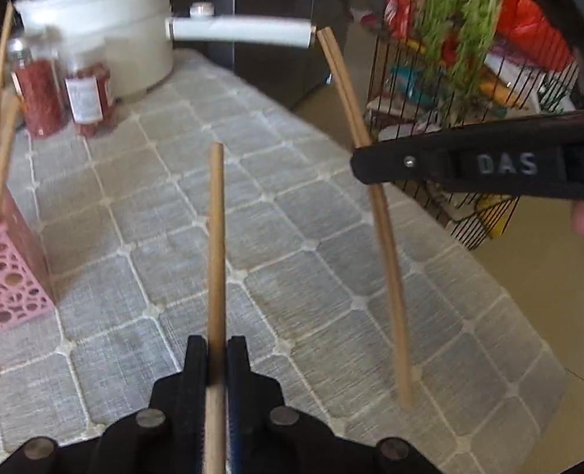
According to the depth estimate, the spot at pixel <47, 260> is 10.3 inches from the camera.
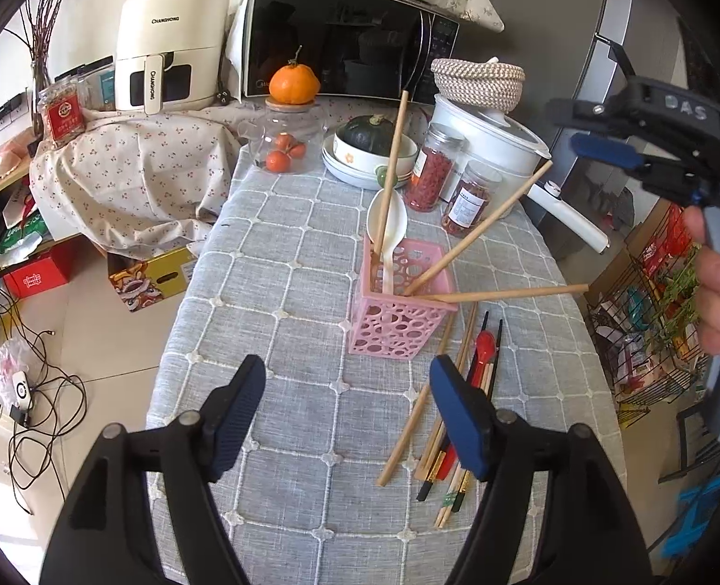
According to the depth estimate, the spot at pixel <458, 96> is 15.1 inches from the camera.
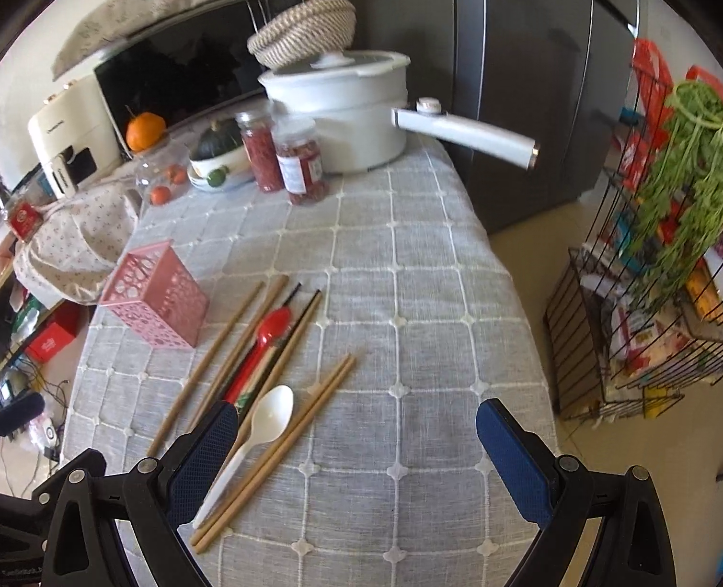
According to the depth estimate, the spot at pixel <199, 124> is 19.9 inches from the camera.
